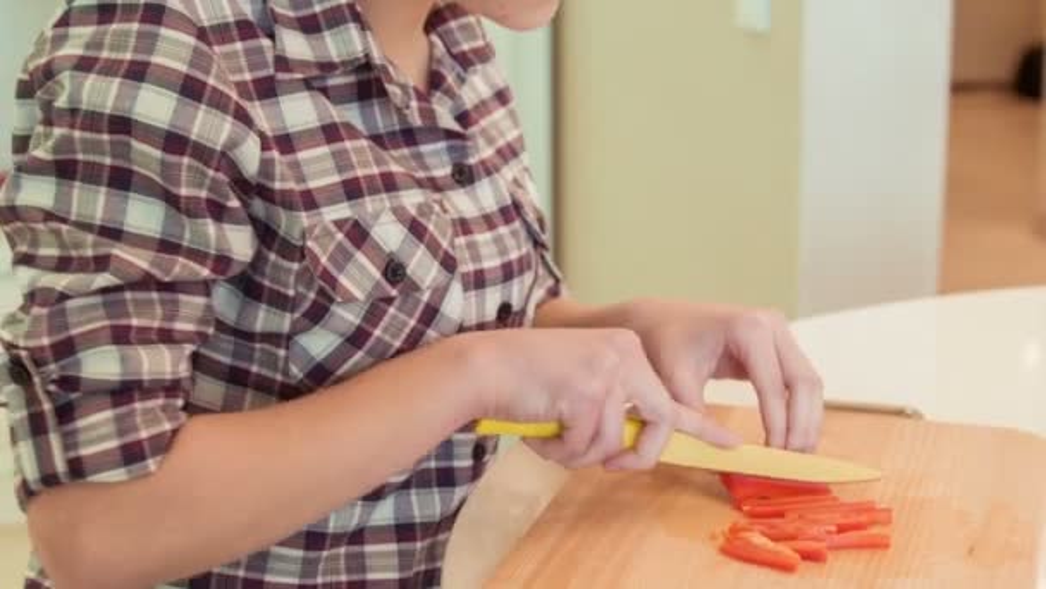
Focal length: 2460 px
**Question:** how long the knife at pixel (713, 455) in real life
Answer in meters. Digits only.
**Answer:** 0.274

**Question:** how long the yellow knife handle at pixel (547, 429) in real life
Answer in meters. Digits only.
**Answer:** 0.107

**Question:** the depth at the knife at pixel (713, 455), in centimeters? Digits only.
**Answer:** 165.5

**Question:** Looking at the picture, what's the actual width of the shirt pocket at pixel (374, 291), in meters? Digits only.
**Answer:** 0.109

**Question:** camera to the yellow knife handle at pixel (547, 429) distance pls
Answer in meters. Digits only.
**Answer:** 1.588

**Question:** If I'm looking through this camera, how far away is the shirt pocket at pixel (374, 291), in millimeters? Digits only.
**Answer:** 1611

